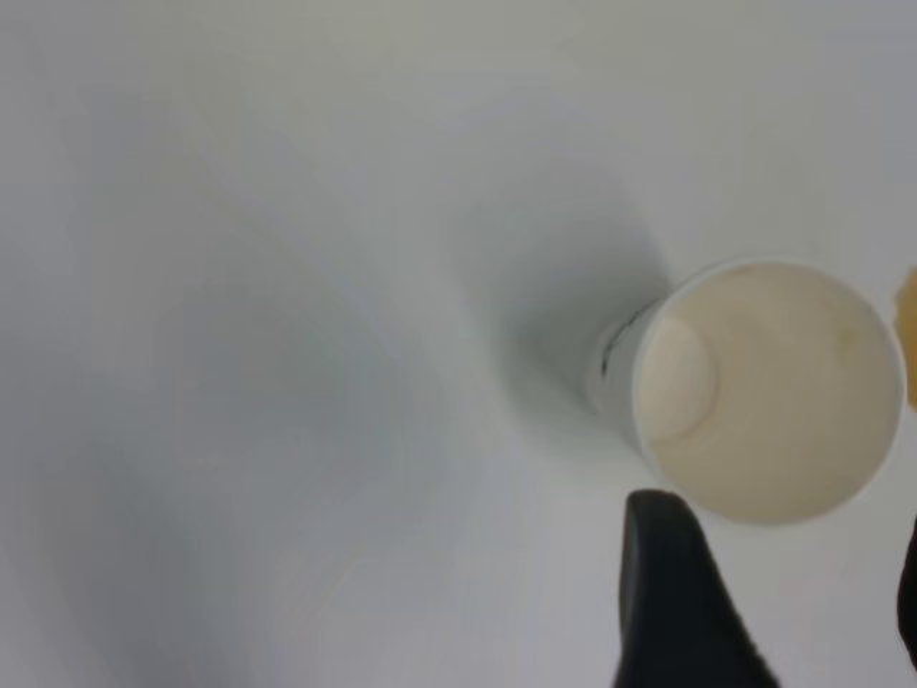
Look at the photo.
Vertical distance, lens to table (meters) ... 0.383
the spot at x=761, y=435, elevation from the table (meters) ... 0.071
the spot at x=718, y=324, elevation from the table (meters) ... 0.033
